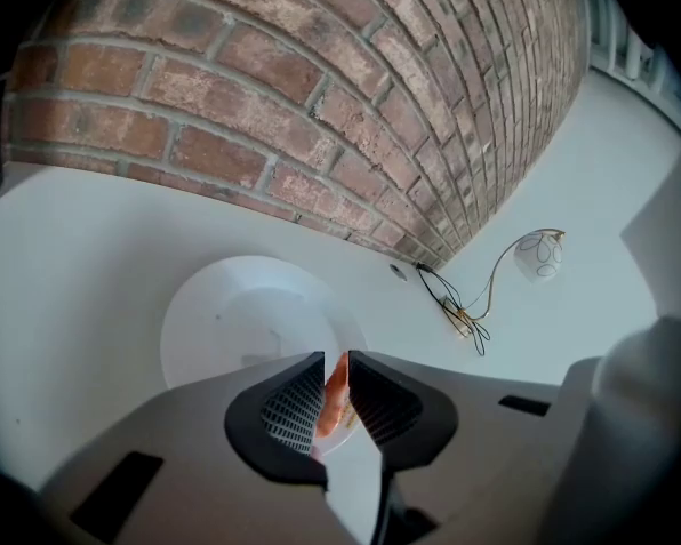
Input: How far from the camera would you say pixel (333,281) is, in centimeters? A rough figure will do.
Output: 22cm from the camera.
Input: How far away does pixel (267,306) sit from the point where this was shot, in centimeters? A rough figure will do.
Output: I'd estimate 13cm.
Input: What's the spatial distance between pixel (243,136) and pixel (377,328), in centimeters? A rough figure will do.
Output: I'd say 27cm.
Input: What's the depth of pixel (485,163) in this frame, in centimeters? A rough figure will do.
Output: It's about 34cm away.
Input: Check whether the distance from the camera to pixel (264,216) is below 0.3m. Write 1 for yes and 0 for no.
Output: 1
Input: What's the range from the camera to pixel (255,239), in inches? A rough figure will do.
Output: About 7in.
